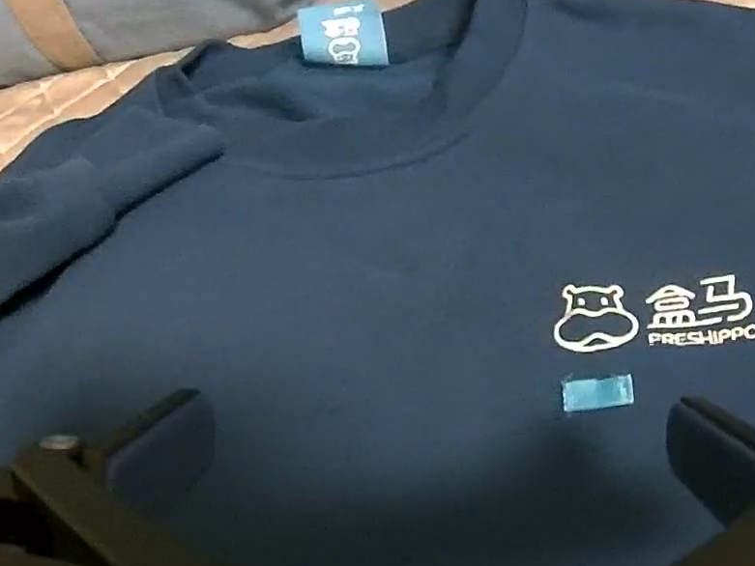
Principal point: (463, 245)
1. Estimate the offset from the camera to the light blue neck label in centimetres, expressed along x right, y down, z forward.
(-4.6, -8.5, 31.0)
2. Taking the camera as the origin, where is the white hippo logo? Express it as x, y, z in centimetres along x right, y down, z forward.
(5.9, 2.6, 20.4)
